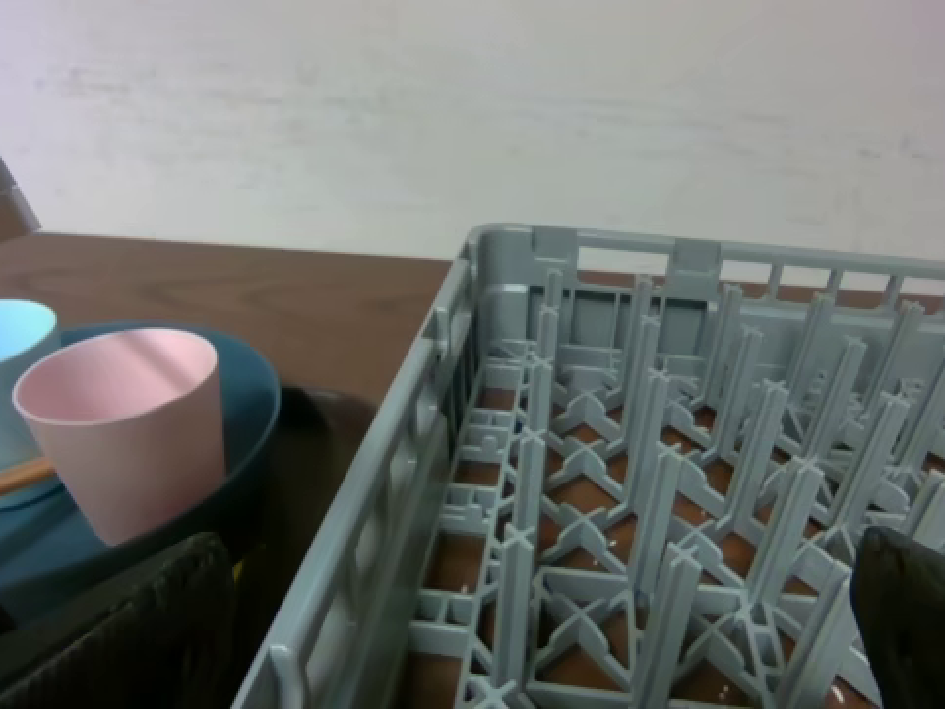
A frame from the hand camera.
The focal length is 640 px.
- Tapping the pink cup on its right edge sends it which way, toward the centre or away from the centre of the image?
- away from the centre
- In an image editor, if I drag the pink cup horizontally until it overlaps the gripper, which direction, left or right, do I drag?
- right
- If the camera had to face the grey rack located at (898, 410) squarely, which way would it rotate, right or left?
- right
